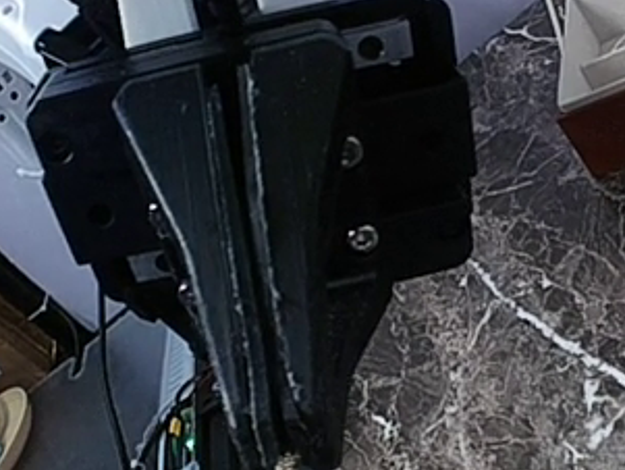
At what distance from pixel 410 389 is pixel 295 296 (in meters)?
0.369

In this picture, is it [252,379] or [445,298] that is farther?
[445,298]

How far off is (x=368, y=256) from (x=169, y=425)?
50.8 centimetres

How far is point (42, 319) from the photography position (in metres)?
0.867

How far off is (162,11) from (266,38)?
0.111 feet

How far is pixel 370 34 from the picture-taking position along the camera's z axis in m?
0.157

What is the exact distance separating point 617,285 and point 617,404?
0.267 feet

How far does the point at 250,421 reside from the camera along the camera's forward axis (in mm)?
99

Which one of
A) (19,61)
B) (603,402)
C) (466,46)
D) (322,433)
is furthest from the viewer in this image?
(466,46)

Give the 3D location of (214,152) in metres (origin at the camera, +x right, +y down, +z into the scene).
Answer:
(-0.018, -0.015, 0.127)

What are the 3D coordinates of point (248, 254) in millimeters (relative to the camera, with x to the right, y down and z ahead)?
(-11, 3, 117)

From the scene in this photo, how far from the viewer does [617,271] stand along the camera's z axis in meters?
0.399

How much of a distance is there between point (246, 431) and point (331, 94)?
6.3 centimetres

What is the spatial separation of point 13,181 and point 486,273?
57.1 centimetres

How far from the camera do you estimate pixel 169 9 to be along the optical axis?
162mm

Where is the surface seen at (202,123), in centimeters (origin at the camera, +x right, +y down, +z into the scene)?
(-2.1, -2.0, 13.0)

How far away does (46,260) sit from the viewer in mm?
845

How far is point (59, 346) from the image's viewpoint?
2.921ft

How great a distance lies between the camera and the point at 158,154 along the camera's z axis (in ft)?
0.418

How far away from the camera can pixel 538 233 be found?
473mm

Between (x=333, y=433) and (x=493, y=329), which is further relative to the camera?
(x=493, y=329)

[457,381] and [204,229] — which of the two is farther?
[457,381]

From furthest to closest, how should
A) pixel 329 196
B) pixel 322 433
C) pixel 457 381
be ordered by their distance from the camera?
1. pixel 457 381
2. pixel 329 196
3. pixel 322 433
